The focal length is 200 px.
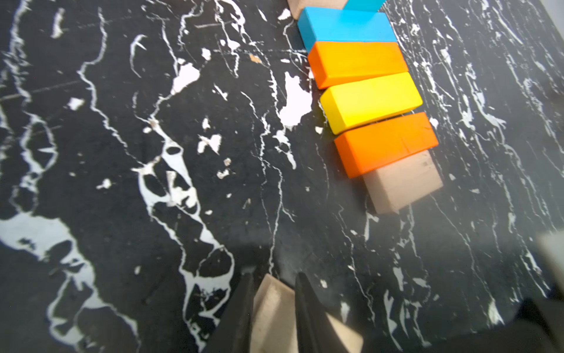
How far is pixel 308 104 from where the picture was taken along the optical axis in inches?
5.79

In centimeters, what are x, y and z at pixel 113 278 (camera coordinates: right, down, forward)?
(-7.3, 4.5, 8.8)

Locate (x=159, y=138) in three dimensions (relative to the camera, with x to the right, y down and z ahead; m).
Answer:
(-0.063, -0.017, 0.108)

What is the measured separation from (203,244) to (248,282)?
0.034m

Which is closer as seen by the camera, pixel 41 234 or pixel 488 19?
pixel 41 234

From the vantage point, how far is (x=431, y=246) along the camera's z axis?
0.503 feet

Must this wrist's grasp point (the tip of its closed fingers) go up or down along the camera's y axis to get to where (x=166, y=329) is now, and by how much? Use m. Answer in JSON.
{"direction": "down", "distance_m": 0.017}

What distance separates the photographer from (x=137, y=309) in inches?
3.47

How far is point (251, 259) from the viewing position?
10.9cm

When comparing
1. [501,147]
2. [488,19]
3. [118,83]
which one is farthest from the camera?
[488,19]

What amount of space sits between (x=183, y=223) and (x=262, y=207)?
0.141 ft

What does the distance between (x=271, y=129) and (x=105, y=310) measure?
0.387 ft

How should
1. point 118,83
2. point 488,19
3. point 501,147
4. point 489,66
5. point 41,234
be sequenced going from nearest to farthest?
point 41,234 → point 118,83 → point 501,147 → point 489,66 → point 488,19

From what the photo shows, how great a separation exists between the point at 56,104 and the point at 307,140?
13.7 cm

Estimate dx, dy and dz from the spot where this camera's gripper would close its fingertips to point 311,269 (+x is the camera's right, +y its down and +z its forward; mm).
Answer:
(21, 4, 23)

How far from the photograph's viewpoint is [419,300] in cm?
13.8

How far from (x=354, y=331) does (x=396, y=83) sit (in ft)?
0.553

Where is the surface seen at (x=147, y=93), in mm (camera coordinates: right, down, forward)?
(-72, -41, 111)

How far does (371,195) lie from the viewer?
0.471 feet

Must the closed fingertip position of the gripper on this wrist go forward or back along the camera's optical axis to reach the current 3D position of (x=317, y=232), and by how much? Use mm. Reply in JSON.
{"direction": "forward", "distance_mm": 30}

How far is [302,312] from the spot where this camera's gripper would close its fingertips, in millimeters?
26

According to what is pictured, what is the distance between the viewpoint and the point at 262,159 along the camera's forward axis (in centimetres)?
12.4

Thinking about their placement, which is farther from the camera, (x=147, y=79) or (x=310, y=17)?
(x=310, y=17)

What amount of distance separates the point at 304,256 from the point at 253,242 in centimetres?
3.2

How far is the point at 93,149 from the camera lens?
0.318ft

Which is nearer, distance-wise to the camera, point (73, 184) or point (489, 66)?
point (73, 184)

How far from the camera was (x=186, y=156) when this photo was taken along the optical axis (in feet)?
0.362
